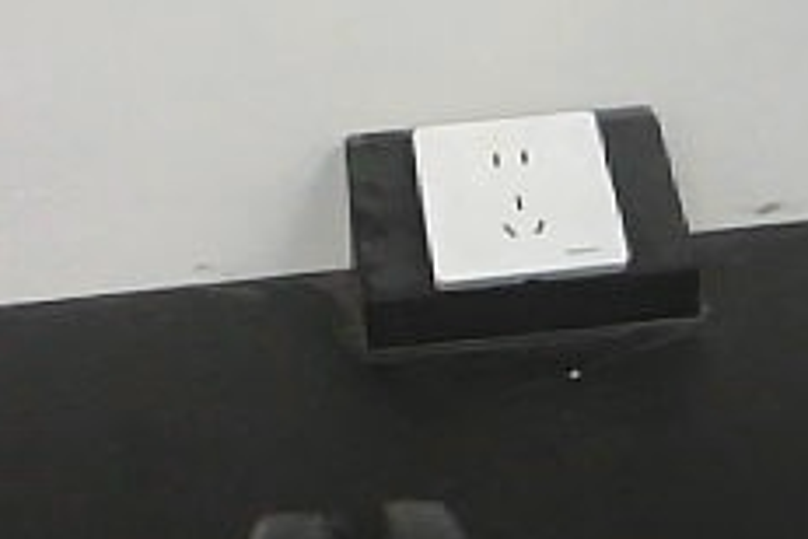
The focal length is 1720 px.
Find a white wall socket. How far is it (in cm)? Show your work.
Location: (515, 190)
Opposite edges: (424, 210), (615, 190)
Size in pixels = √((615 − 424)² + (210 − 190)²) = 192 px
Real size ≈ 8.5 cm
Distance = focal length × real size / size in pixels = 1720 × 8.5 / 192 = 76.1 cm
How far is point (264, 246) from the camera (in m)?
0.825
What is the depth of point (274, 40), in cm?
78.7
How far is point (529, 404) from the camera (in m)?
0.690
